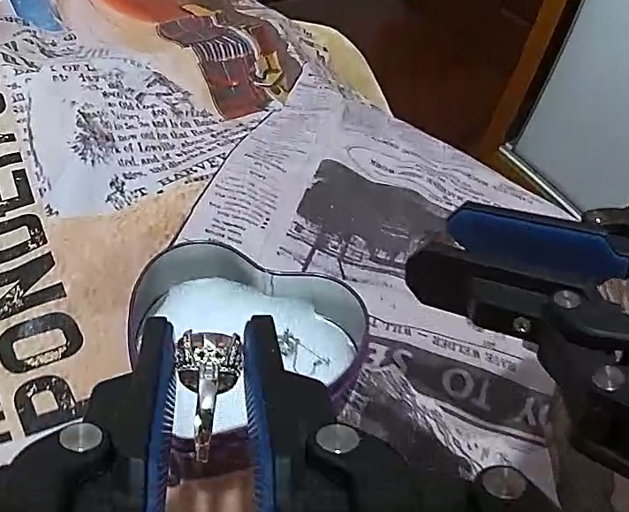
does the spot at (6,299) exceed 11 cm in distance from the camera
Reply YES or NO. YES
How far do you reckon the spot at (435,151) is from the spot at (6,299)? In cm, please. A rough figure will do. around 31 cm
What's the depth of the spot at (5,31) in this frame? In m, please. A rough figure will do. around 0.46 m
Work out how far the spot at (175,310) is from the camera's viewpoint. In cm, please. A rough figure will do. around 23 cm
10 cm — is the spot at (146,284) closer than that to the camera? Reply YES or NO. NO
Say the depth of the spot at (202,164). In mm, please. around 321 mm
